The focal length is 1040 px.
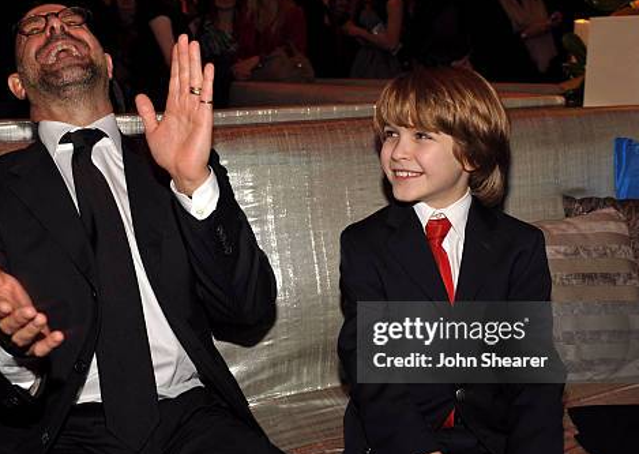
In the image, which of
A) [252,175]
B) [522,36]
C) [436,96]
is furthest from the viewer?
[522,36]

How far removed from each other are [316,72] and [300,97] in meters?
2.57

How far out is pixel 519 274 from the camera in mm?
2024

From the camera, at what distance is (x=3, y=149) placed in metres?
2.13

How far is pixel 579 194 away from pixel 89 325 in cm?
150

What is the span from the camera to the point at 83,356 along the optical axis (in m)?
1.80

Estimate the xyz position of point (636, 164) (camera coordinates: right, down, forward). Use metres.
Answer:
(0.86, -0.17, 2.84)

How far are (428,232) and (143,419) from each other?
2.15ft

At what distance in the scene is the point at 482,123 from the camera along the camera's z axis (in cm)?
200

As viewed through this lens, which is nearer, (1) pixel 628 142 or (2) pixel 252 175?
(2) pixel 252 175

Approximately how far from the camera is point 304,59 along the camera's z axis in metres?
5.54

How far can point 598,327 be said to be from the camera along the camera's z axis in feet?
8.24

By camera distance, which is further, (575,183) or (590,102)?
(590,102)

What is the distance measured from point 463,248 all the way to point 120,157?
698 millimetres

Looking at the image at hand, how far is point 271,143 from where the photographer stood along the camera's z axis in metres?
2.39

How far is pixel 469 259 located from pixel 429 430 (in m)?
0.34

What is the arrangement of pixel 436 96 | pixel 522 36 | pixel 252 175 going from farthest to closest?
pixel 522 36, pixel 252 175, pixel 436 96

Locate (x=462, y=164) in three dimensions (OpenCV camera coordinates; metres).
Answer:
(0.27, -0.12, 2.01)

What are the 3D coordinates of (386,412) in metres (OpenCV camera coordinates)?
(0.12, 0.34, 1.88)

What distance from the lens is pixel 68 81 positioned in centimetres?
199

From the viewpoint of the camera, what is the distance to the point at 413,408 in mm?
1886

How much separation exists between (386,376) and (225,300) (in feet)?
1.09

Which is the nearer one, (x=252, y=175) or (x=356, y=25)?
(x=252, y=175)
